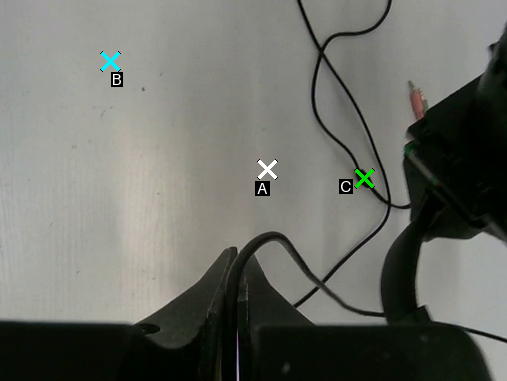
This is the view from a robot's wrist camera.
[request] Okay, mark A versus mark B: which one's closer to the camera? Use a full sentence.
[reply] Looking at mark A and mark B, what sits nearer the lens is mark B.
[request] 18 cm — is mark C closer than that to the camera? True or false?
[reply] False.
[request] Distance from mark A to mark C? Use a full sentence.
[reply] Measured point to point, mark C and mark A are 10.7 cm apart.
